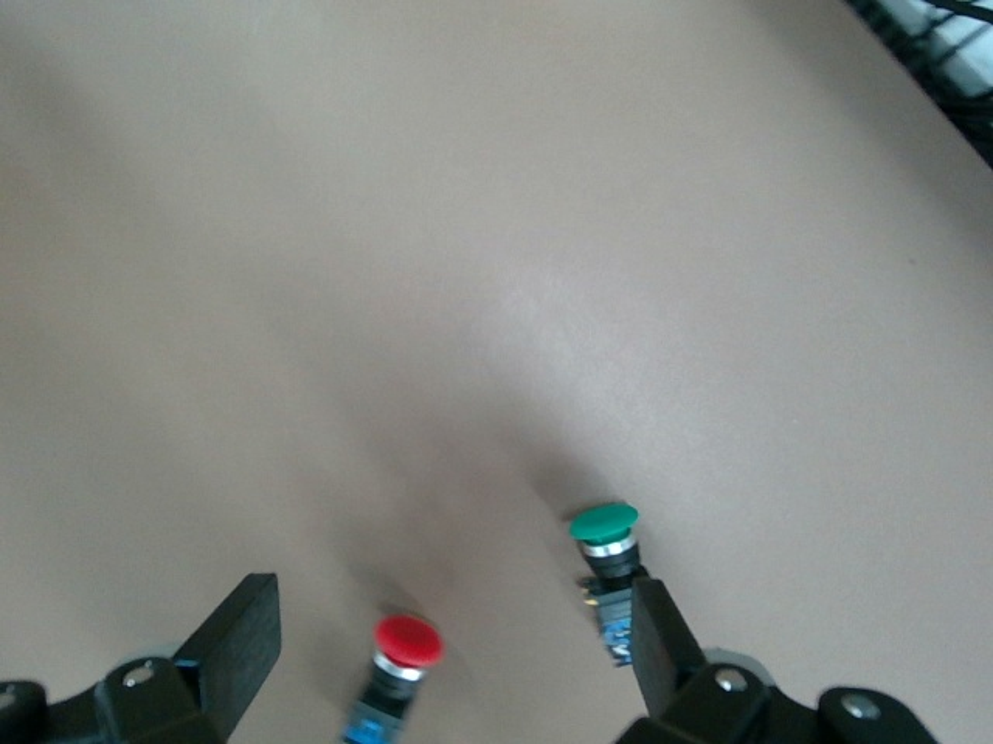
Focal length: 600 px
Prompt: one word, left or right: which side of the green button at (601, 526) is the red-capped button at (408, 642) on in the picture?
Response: left

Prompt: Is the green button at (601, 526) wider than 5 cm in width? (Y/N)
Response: N

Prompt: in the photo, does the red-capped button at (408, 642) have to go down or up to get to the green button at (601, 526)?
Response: up

